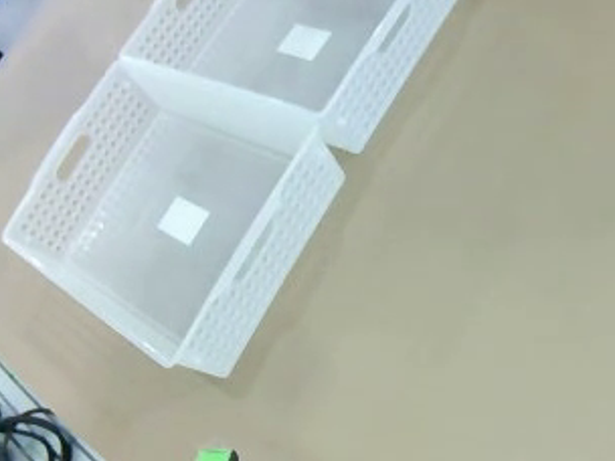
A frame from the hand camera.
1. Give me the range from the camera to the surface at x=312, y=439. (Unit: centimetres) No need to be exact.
52
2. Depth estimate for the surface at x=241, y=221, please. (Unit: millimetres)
642
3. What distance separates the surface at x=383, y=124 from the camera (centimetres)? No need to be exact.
62
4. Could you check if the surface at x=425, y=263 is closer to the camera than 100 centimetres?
Yes.
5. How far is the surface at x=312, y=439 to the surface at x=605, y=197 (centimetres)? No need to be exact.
27
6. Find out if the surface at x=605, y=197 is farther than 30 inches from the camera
No.
